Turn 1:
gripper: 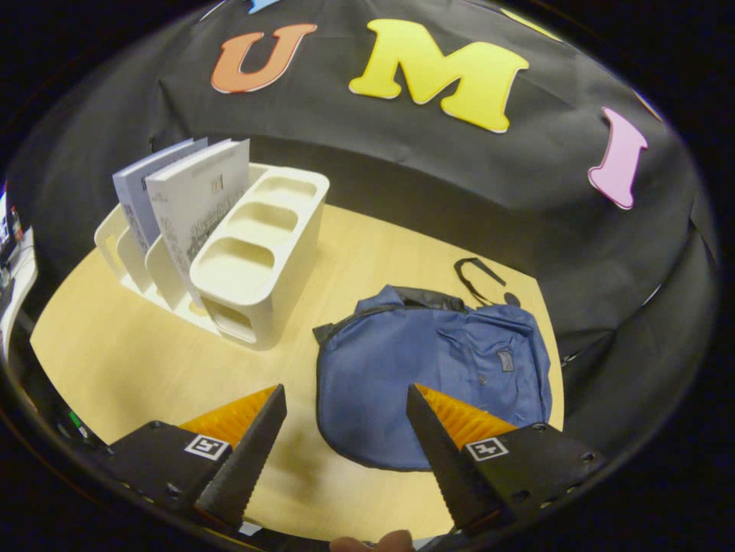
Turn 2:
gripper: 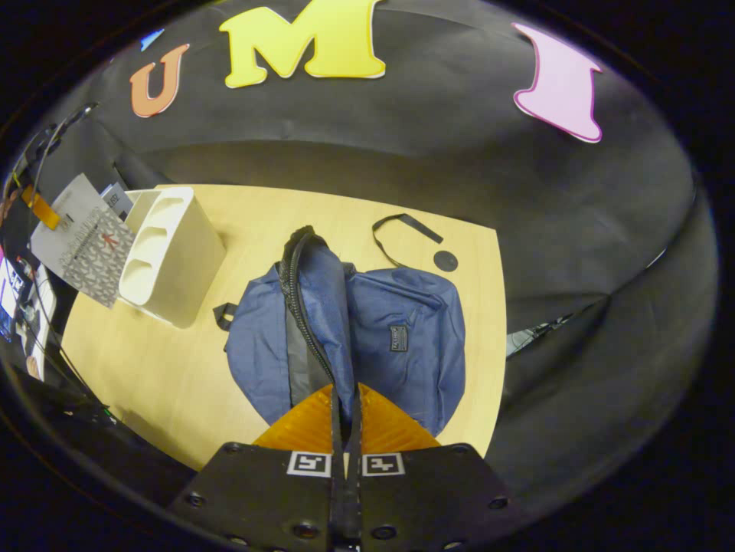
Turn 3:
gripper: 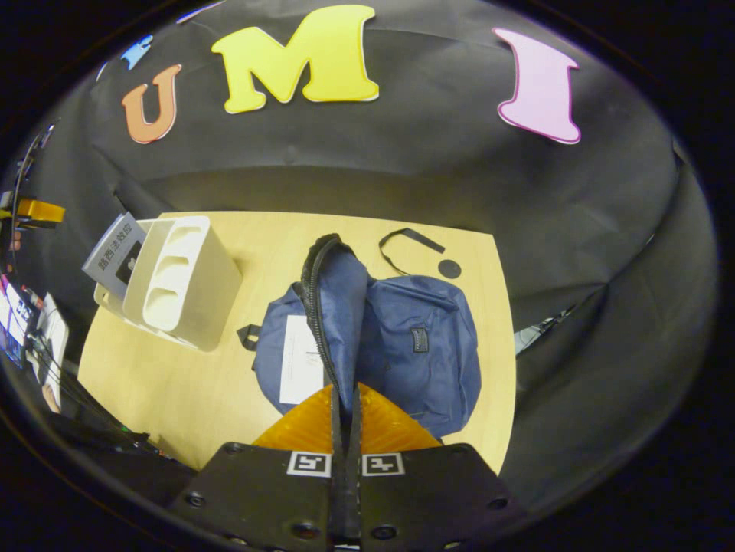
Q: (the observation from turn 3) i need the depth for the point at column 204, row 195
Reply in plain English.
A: Somewhere near 64 cm.
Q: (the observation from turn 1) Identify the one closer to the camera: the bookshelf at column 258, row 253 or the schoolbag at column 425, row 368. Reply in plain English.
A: I'd say the bookshelf.
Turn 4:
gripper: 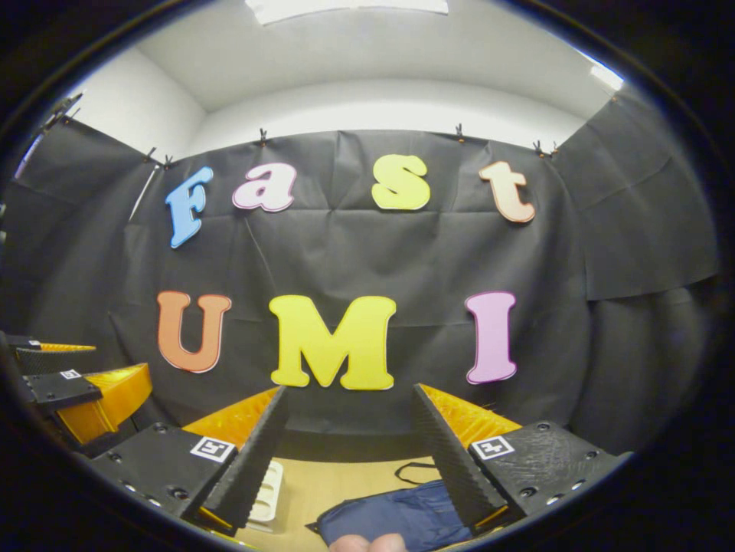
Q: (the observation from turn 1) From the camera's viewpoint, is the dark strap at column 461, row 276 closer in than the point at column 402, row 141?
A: no
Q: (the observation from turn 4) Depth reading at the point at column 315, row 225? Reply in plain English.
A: It's roughly 74 cm from the lens.
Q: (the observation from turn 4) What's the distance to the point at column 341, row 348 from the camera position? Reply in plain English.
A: Approximately 65 cm.
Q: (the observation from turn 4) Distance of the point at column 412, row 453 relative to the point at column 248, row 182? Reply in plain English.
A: 122 cm or so.
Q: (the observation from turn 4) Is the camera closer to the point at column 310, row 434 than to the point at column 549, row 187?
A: yes
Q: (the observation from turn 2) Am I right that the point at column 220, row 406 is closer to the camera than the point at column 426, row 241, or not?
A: yes
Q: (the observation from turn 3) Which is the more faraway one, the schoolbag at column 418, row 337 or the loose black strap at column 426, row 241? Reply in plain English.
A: The loose black strap is further away.
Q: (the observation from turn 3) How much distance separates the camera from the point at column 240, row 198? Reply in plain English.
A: Its depth is about 64 cm.
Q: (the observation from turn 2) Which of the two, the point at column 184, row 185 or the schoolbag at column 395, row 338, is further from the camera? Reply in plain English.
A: The point at column 184, row 185 is further.
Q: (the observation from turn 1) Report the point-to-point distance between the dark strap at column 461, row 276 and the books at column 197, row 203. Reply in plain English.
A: 55 cm
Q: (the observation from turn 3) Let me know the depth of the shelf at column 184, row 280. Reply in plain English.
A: Somewhere near 33 cm.
